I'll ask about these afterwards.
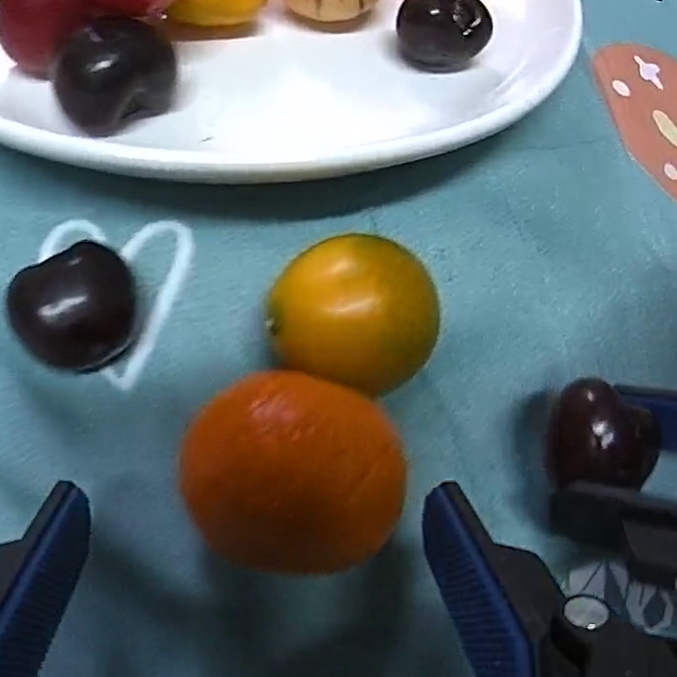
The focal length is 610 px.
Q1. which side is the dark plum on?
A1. left

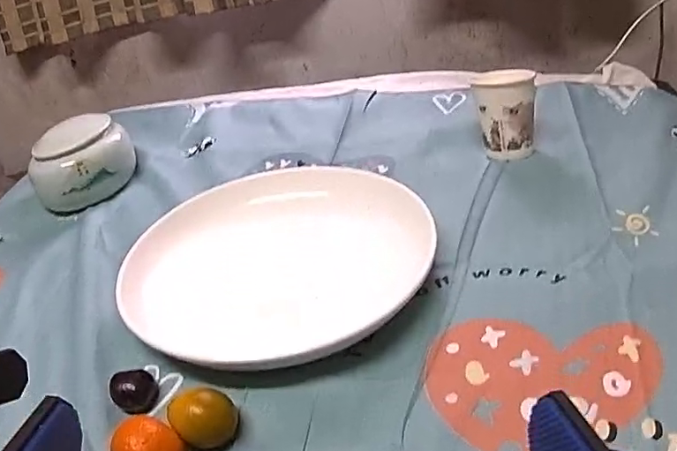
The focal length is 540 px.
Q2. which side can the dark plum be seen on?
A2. left

